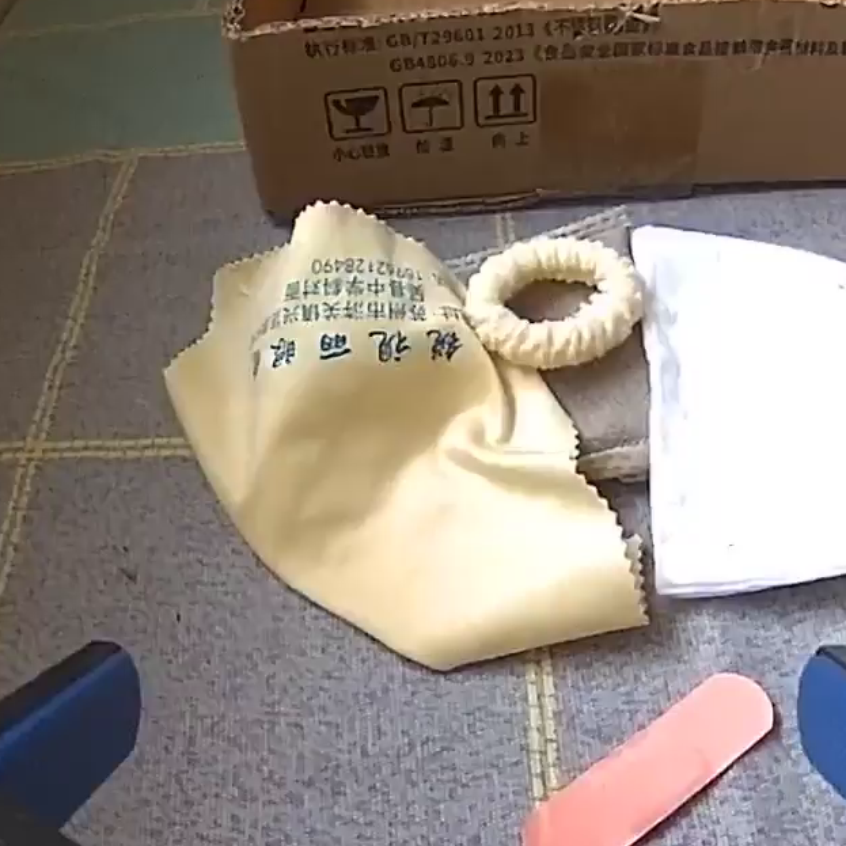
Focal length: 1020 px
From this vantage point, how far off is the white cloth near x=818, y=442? The depth at the white cloth near x=818, y=442 is 250 mm.
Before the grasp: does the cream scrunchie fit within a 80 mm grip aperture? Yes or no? yes
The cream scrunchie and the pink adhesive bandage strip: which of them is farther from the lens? For the cream scrunchie versus the pink adhesive bandage strip, the deeper object is the cream scrunchie.
